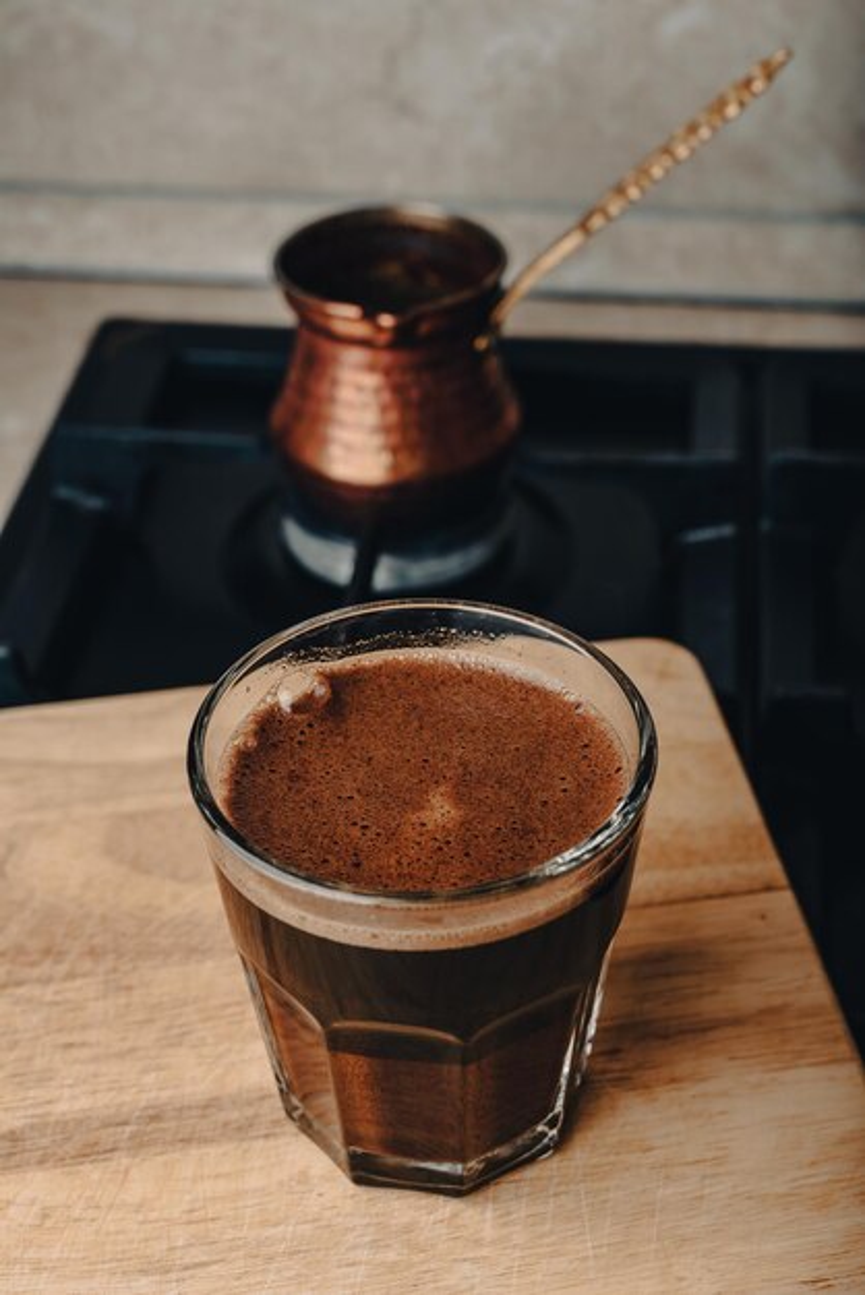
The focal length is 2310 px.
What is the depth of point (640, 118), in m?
0.724
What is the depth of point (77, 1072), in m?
0.480
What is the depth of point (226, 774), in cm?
45.6
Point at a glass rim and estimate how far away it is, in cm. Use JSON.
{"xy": [427, 896], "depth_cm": 40.7}
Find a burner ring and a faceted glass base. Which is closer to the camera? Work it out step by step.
Burner ring: pixel (400, 557), depth: about 63.1 cm
Faceted glass base: pixel (456, 1171), depth: about 46.4 cm
Compare the depths: 46.4 < 63.1
Answer: faceted glass base
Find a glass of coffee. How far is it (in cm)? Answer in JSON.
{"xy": [425, 874], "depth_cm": 43.1}
